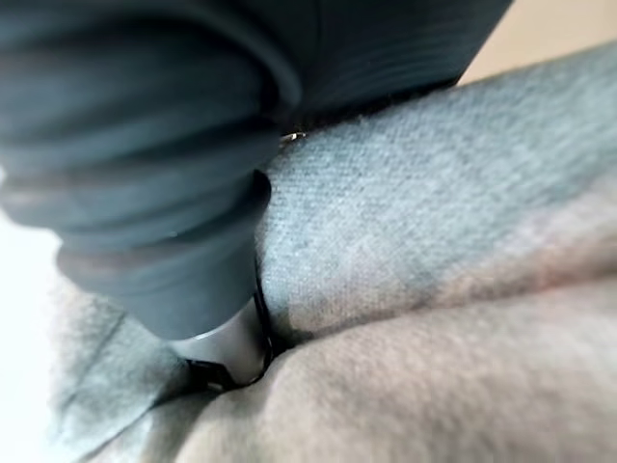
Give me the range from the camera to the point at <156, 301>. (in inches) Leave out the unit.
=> 2.4
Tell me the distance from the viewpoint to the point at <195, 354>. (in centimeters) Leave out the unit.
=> 7.1
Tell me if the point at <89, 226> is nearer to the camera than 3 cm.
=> No
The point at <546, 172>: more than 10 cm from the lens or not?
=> No
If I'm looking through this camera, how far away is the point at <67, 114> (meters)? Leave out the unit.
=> 0.038
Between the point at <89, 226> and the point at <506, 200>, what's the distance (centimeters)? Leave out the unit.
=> 8.3
